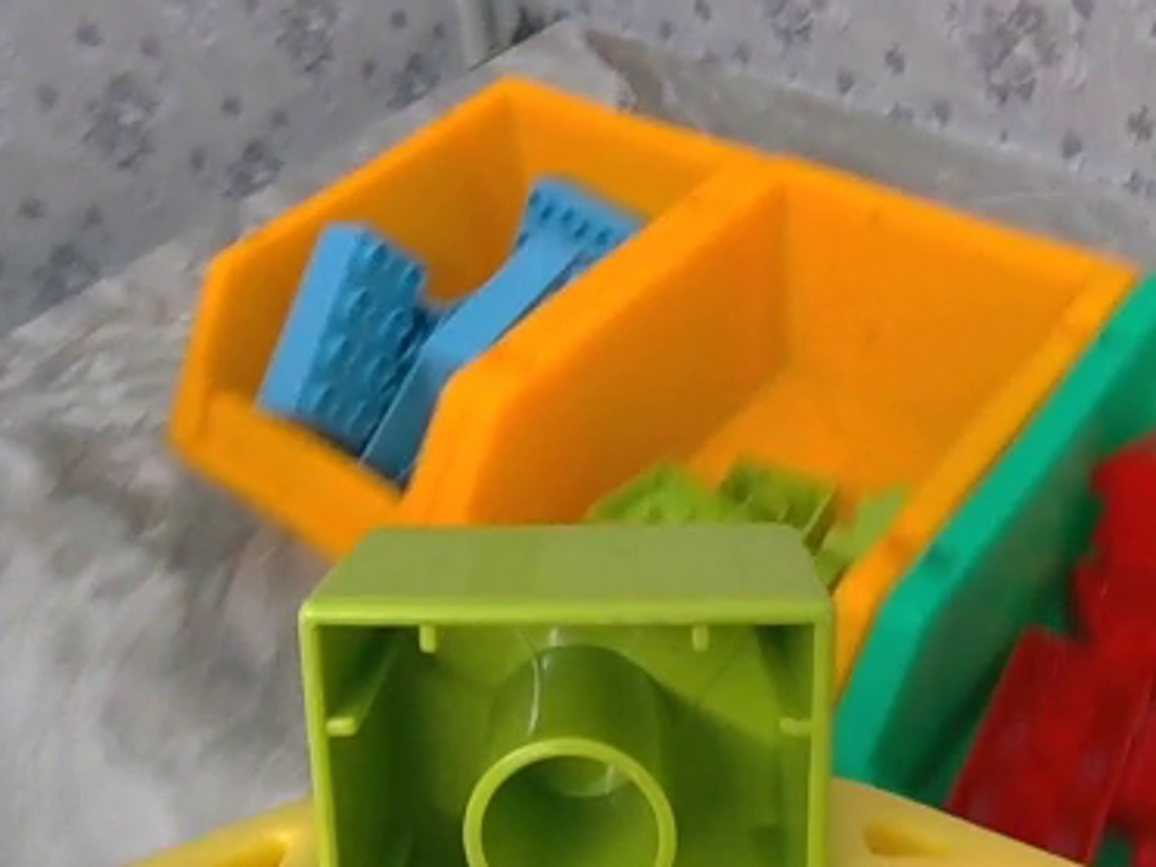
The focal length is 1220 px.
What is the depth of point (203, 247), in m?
0.551
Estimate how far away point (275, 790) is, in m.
0.332
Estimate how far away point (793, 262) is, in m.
0.399
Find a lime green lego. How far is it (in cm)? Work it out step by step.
Pixel: (570, 843)
Opposite edges: (318, 834), (825, 834)
Span in pixels = 825 - 318 = 507 px
True span ~ 2.9 cm
Depth = focal length * true span / span in pixels = 1220 * 2.9 / 507 = 7.0 cm
